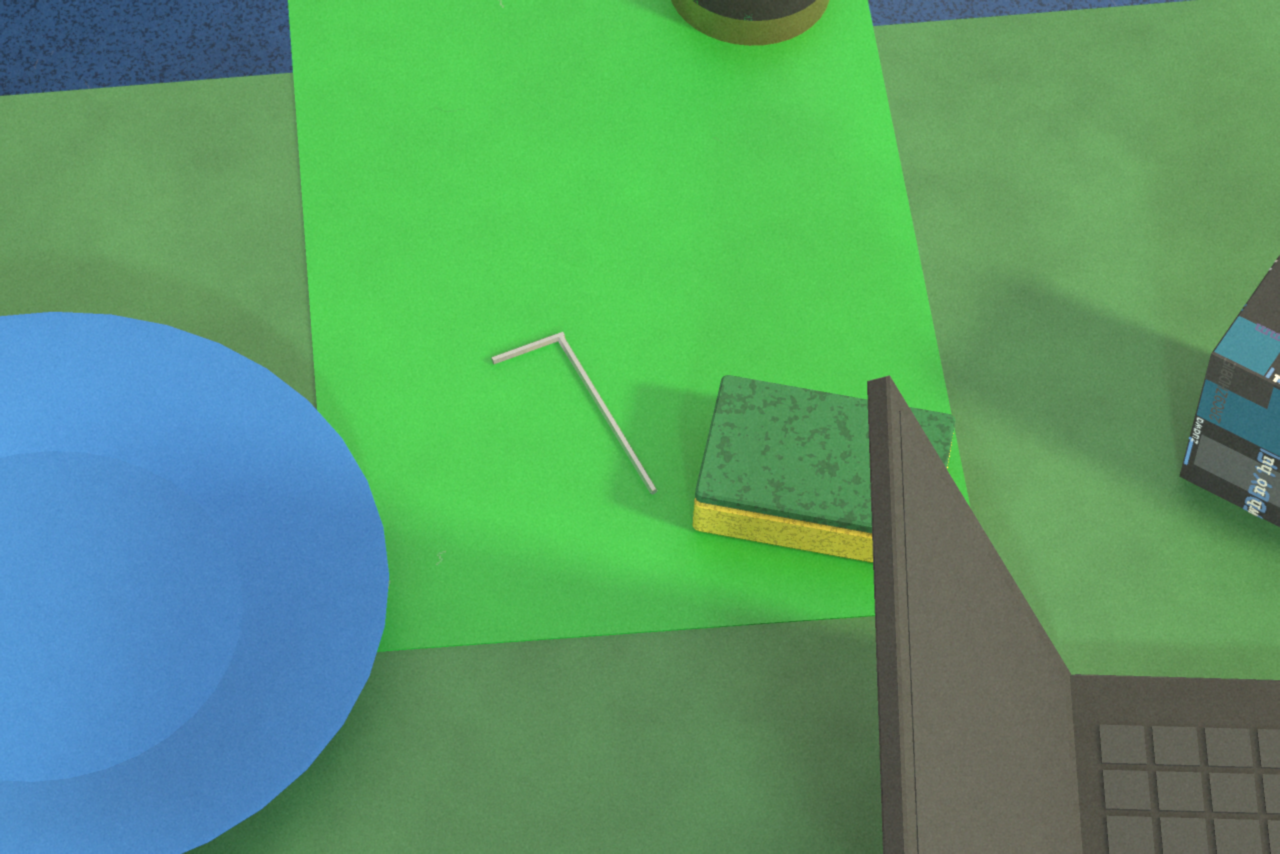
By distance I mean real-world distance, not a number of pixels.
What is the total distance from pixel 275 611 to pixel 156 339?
5.03 inches

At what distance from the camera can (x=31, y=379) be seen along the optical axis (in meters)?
1.383

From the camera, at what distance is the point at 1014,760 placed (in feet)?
3.984

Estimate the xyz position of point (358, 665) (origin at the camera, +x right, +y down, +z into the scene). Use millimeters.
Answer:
(-101, 85, 1301)

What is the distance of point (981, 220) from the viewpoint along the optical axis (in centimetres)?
146.5

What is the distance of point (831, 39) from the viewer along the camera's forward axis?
1522 millimetres

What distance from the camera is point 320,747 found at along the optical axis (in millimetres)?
1279

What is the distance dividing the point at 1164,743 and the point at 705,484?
7.61 inches

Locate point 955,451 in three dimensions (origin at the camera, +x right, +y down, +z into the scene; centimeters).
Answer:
(12.1, 0.9, 139.3)

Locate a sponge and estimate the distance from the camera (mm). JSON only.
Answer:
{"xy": [794, 467], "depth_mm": 1355}

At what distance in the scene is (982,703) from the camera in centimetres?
119.3

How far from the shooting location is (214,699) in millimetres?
1309

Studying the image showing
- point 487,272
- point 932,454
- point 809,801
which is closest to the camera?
point 932,454

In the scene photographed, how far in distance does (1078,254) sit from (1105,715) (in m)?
0.227

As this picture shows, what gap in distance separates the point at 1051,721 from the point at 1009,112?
1.065 ft

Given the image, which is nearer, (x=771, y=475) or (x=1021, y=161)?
(x=771, y=475)

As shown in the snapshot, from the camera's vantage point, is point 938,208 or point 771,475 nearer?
point 771,475

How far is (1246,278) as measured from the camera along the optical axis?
1.452 meters
